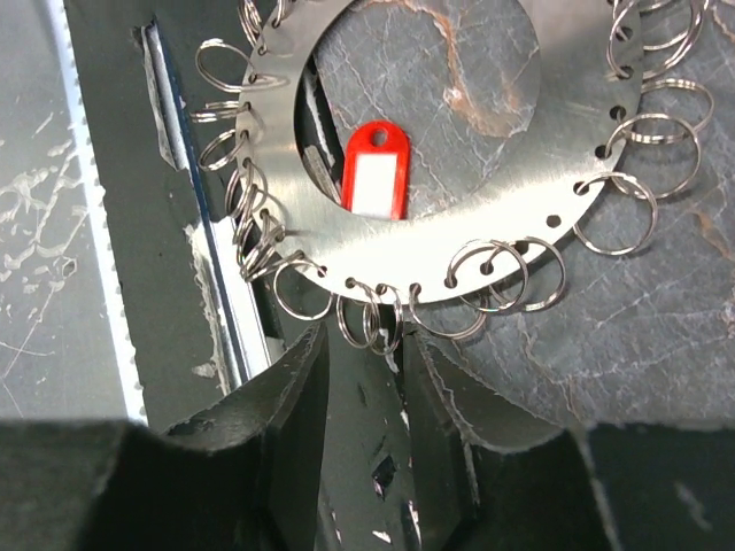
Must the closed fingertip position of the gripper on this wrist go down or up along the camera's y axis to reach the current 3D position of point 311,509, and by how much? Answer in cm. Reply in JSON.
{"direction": "down", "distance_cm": 3.0}

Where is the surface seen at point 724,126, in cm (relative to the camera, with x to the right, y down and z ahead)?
(9.3, -3.9, 12.8)

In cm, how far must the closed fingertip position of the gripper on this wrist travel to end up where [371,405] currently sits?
3.1

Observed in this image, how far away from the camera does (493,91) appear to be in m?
0.15

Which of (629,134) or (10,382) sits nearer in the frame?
(629,134)

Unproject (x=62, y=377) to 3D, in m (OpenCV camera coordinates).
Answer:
(-0.143, 0.048, 0.232)

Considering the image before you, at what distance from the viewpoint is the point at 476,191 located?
15.3cm

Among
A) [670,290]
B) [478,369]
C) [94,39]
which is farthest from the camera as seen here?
[94,39]

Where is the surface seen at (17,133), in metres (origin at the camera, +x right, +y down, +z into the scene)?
(-0.184, -0.075, 0.261)

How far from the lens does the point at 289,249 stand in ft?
0.59

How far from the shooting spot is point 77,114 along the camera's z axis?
9.47 inches

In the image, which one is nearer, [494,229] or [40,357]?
[494,229]

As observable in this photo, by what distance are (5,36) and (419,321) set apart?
285mm

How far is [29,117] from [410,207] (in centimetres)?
22.0

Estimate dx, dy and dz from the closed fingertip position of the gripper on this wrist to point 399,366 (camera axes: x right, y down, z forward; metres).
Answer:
(0.011, 0.013, 0.013)

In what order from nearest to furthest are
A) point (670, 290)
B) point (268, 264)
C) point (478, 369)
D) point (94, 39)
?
point (670, 290) → point (478, 369) → point (268, 264) → point (94, 39)

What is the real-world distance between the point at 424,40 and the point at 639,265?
0.10m

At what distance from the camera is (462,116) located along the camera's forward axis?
0.522 feet

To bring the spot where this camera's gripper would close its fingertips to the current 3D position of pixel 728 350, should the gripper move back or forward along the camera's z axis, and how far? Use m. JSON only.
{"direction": "back", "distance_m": 0.026}

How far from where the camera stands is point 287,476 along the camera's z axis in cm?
7.1

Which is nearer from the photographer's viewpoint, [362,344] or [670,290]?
[670,290]

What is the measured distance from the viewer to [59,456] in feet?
0.11

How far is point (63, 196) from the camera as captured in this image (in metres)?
0.24

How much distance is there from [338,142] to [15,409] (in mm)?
212

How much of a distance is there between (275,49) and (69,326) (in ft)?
0.52

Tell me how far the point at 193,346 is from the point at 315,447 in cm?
11.2

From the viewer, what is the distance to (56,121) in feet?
0.81
